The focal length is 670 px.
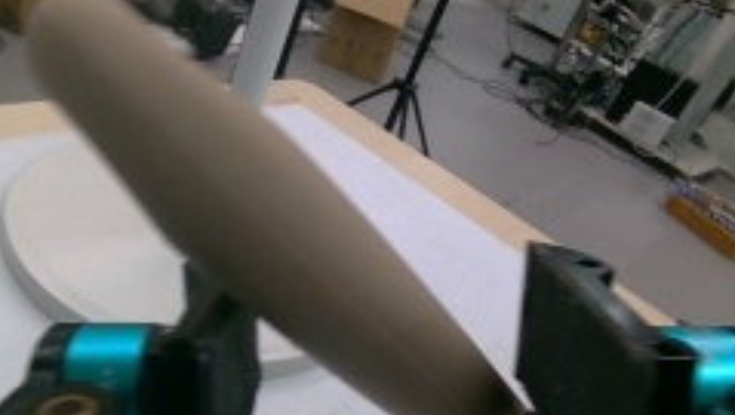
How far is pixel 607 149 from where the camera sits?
3277 mm

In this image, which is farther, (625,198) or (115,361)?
(625,198)

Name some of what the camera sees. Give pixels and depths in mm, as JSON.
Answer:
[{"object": "handle", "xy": [290, 238], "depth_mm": 78}]

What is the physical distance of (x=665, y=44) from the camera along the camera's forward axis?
349.8 cm

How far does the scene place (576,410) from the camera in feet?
0.29

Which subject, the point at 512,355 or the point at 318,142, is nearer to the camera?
the point at 512,355

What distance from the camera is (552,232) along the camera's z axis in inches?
87.11

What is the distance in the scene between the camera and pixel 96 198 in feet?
1.20

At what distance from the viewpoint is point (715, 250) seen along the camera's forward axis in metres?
2.65

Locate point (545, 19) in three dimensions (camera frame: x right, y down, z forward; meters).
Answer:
(1.021, -1.074, 4.029)

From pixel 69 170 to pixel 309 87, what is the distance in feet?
1.20

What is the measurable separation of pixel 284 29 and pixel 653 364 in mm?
278

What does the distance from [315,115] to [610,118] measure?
3062mm

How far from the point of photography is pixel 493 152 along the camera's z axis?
8.658 feet

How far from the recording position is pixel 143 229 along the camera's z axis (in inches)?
14.10

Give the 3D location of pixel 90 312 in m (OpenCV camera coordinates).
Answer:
(-0.125, 0.047, 0.290)

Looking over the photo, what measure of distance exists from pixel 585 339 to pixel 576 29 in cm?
393.4

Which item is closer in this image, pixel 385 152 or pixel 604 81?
pixel 385 152
